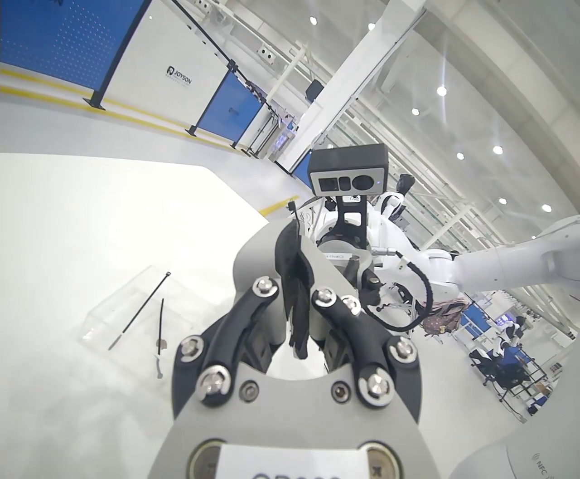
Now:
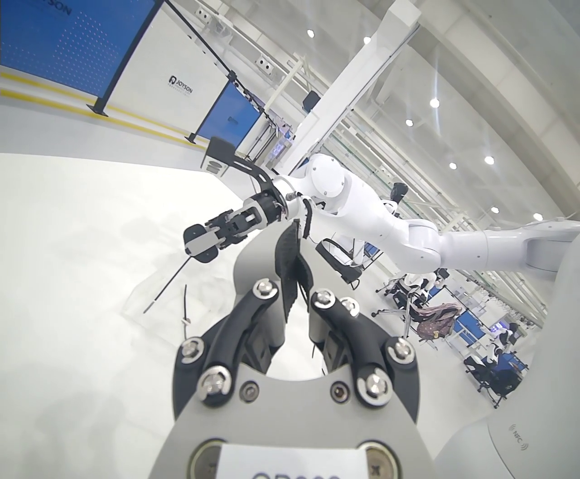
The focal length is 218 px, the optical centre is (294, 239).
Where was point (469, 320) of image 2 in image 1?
[475, 313]
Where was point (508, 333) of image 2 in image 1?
[515, 326]
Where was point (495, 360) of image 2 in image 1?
[501, 353]
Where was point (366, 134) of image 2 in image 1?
[371, 123]
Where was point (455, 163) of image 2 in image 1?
[462, 153]
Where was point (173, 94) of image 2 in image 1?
[172, 85]
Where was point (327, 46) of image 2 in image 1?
[330, 32]
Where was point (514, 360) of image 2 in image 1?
[520, 354]
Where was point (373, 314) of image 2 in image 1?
[378, 308]
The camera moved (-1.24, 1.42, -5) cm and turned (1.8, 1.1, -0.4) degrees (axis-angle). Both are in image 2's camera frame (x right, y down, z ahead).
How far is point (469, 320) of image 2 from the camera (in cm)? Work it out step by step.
In image 1: (475, 313)
Lens distortion: too large to triangulate
Depth ≈ 425.9 cm
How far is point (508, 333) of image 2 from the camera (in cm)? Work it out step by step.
In image 1: (515, 326)
Lens distortion: too large to triangulate
Depth ≈ 400.5 cm
